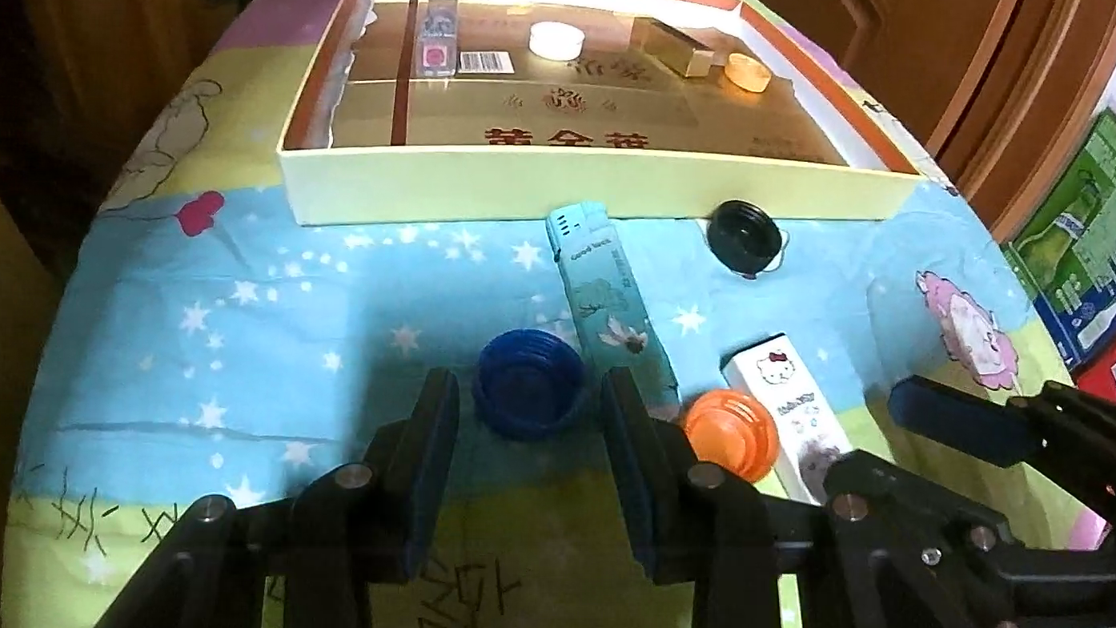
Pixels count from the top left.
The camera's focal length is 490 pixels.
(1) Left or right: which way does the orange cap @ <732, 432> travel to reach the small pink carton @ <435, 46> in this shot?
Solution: left
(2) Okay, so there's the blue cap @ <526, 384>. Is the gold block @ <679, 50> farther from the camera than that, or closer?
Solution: farther
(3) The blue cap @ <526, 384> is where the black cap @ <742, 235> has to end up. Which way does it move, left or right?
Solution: left
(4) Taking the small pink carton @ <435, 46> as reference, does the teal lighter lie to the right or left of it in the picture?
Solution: right
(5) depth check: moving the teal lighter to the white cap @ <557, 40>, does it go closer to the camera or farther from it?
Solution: farther
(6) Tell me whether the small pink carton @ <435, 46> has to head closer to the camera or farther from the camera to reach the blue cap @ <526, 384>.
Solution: closer
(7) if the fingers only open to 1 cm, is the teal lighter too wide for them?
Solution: yes
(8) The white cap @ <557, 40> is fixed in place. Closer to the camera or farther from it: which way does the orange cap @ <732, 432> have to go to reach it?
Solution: farther
